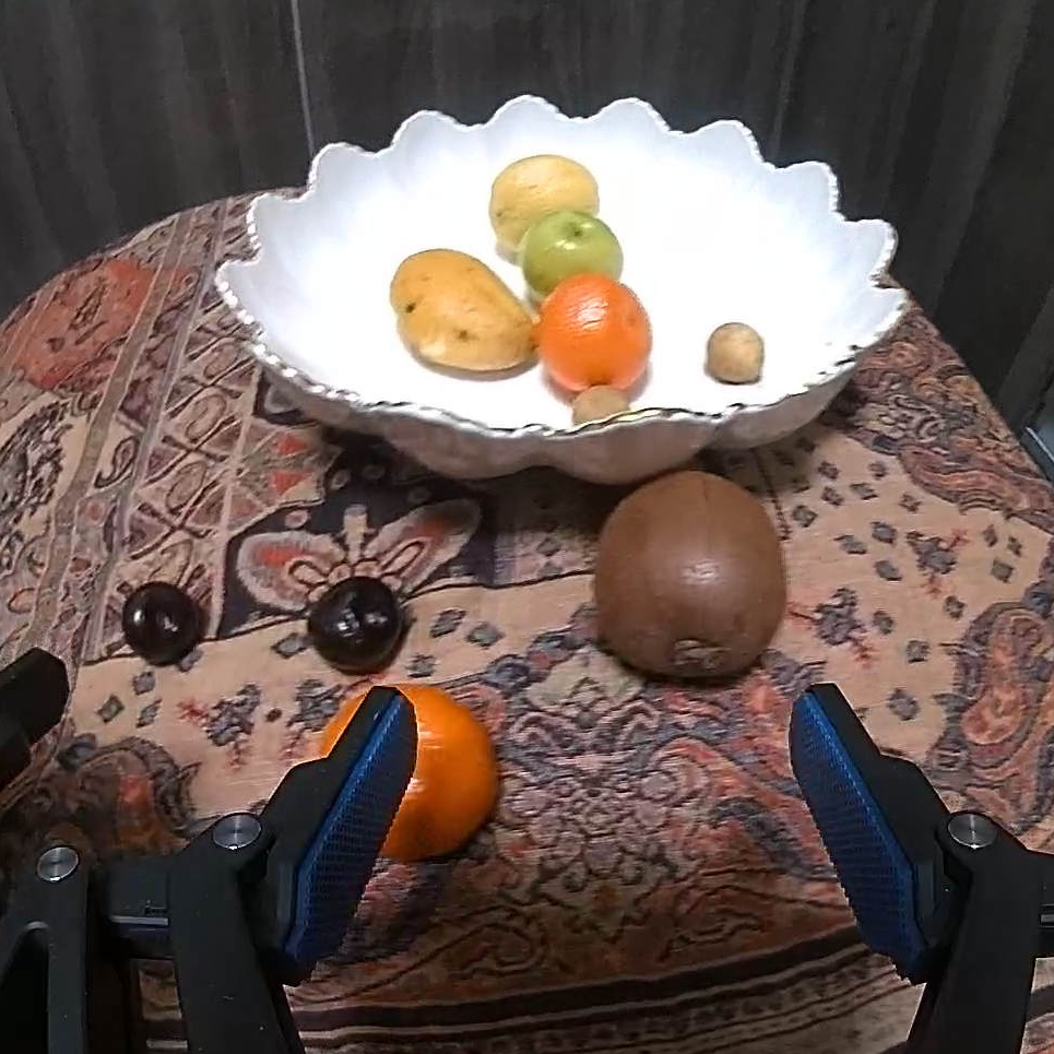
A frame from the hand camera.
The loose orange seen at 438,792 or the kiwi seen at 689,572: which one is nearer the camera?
The loose orange
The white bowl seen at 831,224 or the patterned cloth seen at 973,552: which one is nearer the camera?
The patterned cloth
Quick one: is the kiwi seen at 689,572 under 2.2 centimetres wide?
Nope
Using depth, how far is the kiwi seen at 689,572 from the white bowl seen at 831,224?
21.3 centimetres
